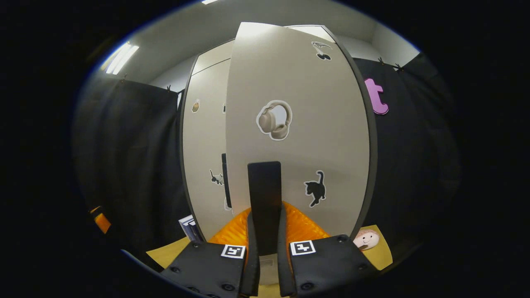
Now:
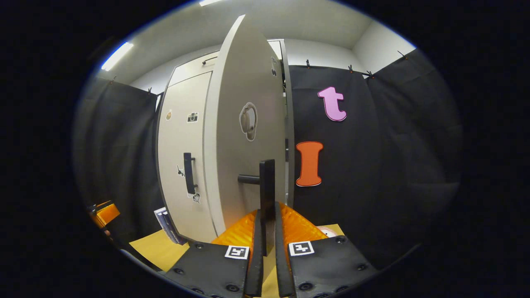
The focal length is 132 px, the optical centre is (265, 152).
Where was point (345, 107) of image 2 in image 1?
[386, 100]
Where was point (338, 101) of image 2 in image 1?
[379, 93]
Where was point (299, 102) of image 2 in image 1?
hidden
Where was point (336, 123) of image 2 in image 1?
[380, 117]
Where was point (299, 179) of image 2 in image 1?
hidden
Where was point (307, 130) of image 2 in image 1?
hidden
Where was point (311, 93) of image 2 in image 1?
hidden
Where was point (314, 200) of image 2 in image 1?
hidden
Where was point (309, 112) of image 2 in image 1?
hidden
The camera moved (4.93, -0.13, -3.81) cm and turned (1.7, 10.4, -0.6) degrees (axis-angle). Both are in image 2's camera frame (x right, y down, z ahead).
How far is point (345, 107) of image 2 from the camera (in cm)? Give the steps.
Match in image 1: (386, 100)
Lens distortion: too large to triangulate
Depth by eye ~ 30.6 cm
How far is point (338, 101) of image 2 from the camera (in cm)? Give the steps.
Match in image 1: (379, 93)
Lens distortion: too large to triangulate
Depth by eye ~ 31.1 cm
